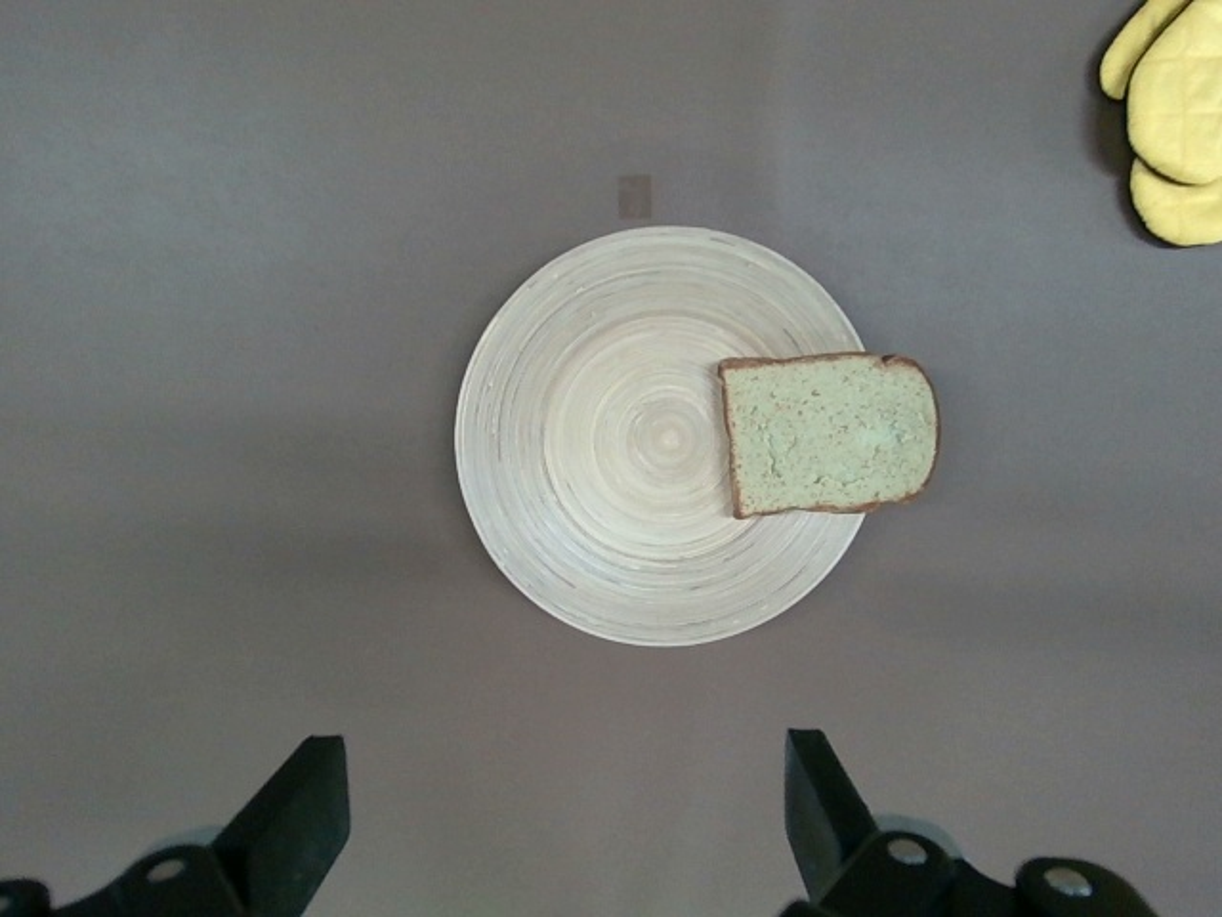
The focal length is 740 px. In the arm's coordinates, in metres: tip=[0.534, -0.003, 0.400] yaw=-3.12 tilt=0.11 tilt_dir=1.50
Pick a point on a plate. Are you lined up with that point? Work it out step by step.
Plate: pixel (590, 440)
Going straight down, the gripper lands at: (608, 445)
Offset right in the image ≈ -0.013 m
Offset up in the image ≈ 0.004 m
Image right, in the arm's axes = (cos(yaw), sin(yaw)) = (cos(-3.12), sin(-3.12)) = (-1.000, -0.022)
Image up, in the arm's axes = (-sin(yaw), cos(yaw)) = (0.022, -1.000)
Move = offset right × image right + offset up × image up = -0.013 × (-1.000, -0.022) + 0.004 × (0.022, -1.000) = (0.013, -0.004) m
Goal = tip + move = (0.534, -0.003) + (0.013, -0.004) = (0.547, -0.007) m
Length of the move = √(0.013² + (-0.004)²) = 0.014 m
Lined up (within 0.02 m)? 0.014 < 0.02, so yes
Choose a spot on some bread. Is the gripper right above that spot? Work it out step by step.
Bread: pixel (829, 436)
Going straight down, the gripper lands at: (608, 445)
Offset right in the image ≈ 0.153 m
Offset up in the image ≈ 0.010 m
Image right, in the arm's axes = (cos(yaw), sin(yaw)) = (cos(-3.12), sin(-3.12)) = (-1.000, -0.022)
Image up, in the arm's axes = (-sin(yaw), cos(yaw)) = (0.022, -1.000)
Move = offset right × image right + offset up × image up = 0.153 × (-1.000, -0.022) + 0.010 × (0.022, -1.000) = (-0.153, -0.013) m
Goal = tip + move = (0.534, -0.003) + (-0.153, -0.013) = (0.381, -0.016) m
Length of the move = √((-0.153)² + (-0.013)²) = 0.154 m
Lined up (within 0.02 m)? 0.154 ≥ 0.02, so no
